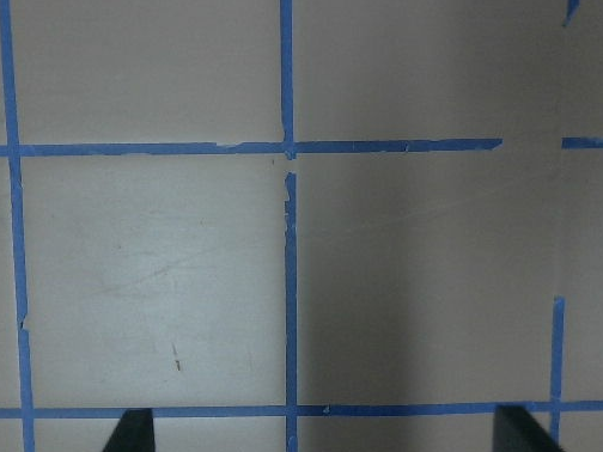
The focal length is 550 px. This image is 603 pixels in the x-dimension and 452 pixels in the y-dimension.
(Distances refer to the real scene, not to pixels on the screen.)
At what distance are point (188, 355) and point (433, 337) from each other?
222mm

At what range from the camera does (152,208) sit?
0.484 m

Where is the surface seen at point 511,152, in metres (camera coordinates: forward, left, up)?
(0.492, -0.183, 0.064)

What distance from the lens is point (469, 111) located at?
48.6 cm

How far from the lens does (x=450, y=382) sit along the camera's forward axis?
1.683 ft

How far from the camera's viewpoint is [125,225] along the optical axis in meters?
0.484

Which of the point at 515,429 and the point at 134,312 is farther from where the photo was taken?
the point at 134,312

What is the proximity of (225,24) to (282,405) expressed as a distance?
34.2 cm

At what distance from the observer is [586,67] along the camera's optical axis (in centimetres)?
48.6

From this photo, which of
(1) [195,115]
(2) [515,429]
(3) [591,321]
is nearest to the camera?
(2) [515,429]

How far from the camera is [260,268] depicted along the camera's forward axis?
1.622 ft

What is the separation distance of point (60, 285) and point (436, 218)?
0.339 meters

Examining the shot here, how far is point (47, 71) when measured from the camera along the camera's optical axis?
467 millimetres

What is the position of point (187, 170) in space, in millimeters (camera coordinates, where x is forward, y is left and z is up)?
(482, 100, 49)

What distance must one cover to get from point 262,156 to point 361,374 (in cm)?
21.7

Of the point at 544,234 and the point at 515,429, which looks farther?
the point at 544,234

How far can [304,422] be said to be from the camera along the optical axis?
512mm

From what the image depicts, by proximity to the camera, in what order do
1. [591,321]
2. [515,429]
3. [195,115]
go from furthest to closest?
1. [591,321]
2. [195,115]
3. [515,429]

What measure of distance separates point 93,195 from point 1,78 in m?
0.127

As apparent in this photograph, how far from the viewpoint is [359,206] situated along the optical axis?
1.613 feet

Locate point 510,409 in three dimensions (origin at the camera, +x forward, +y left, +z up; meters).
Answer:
(0.141, -0.052, -0.046)

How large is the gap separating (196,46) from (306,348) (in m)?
0.284

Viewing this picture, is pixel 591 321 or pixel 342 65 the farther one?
pixel 591 321
